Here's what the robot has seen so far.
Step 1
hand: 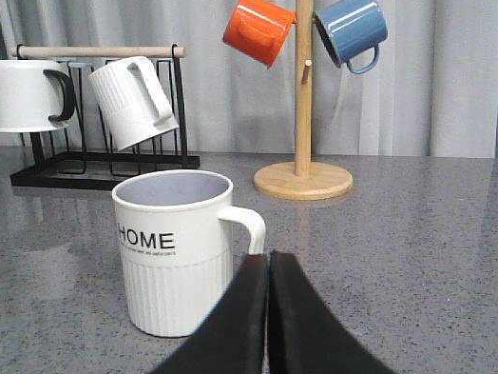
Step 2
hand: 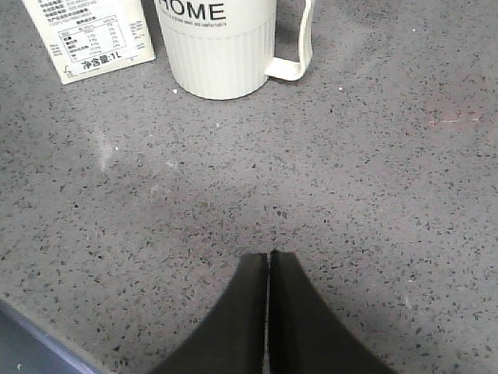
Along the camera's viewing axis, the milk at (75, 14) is 12.0 inches out.
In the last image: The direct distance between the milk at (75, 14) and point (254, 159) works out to 5.8 inches.
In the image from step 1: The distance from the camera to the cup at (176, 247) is 11.9 inches.
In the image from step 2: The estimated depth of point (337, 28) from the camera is 15.0 inches.
